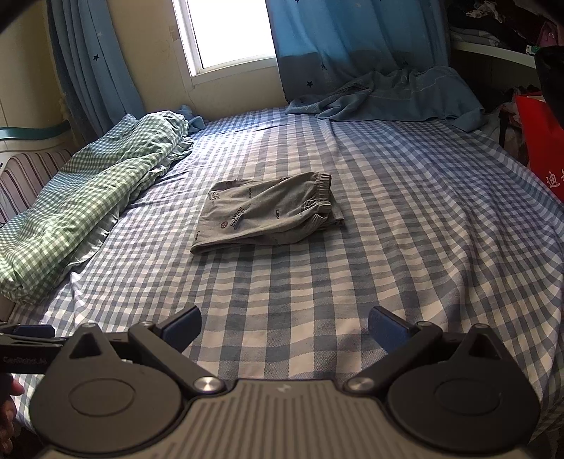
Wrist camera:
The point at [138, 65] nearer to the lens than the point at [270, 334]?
no
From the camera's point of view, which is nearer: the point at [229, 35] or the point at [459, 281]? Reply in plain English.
The point at [459, 281] is closer.
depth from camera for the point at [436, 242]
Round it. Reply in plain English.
The depth is 40 cm.
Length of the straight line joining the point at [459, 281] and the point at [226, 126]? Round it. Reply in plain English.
It's about 115 cm.
